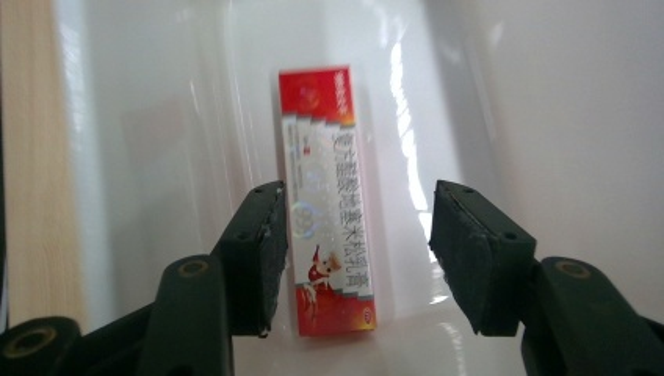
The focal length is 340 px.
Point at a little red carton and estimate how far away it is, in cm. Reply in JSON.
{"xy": [328, 201], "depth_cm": 18.2}
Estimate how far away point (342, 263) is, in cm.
17.9
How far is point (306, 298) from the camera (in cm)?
17.7
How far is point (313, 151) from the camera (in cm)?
18.5
